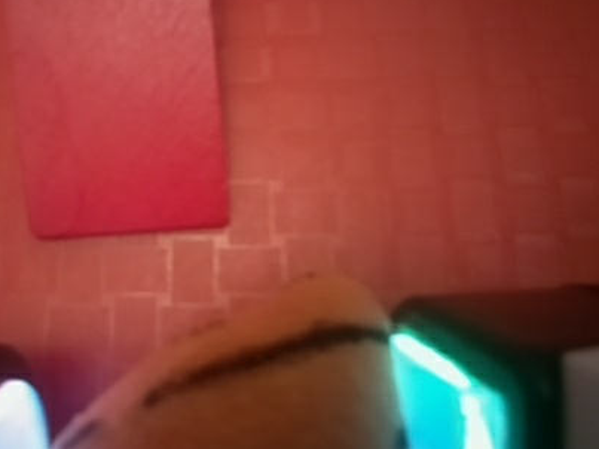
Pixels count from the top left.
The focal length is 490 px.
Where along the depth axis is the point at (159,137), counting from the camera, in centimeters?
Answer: That's 6.9 cm.
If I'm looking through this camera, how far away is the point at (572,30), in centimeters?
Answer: Somewhere near 8.8 cm.
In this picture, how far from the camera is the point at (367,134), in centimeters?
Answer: Depth: 8.0 cm.
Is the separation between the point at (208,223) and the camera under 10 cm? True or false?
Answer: True
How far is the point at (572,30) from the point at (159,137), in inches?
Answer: About 2.9 in, straight-line.
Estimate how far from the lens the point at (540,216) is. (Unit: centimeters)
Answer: About 8.1 cm from the camera.
